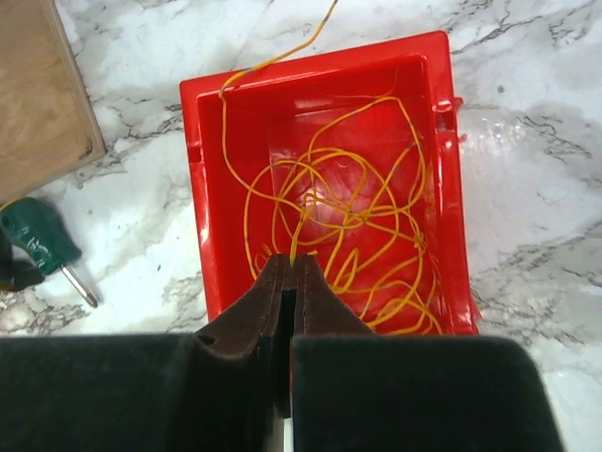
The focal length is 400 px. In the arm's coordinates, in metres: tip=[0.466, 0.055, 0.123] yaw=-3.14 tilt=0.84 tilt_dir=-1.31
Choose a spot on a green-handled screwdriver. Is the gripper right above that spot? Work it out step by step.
Green-handled screwdriver: pixel (30, 223)
Where the gripper would land: (345, 233)
Gap right in the picture ≈ -0.227 m
Gap up in the picture ≈ 0.003 m
Picture right, in the arm's axes = (cos(yaw), sin(yaw)) = (cos(-3.14), sin(-3.14)) = (-1.000, -0.002)
Picture up, in the arm's axes = (-sin(yaw), cos(yaw)) = (0.002, -1.000)
Move = gap right * picture right + gap up * picture up = -0.227 * (-1.000, -0.002) + 0.003 * (0.002, -1.000) = (0.227, -0.003) m
New position = tip + move = (0.466, 0.055) + (0.227, -0.003) = (0.693, 0.052) m
Length of the move = sqrt(0.227^2 + (-0.003)^2) = 0.227 m
Lined up (within 0.02 m)? 0.227 >= 0.02, so no
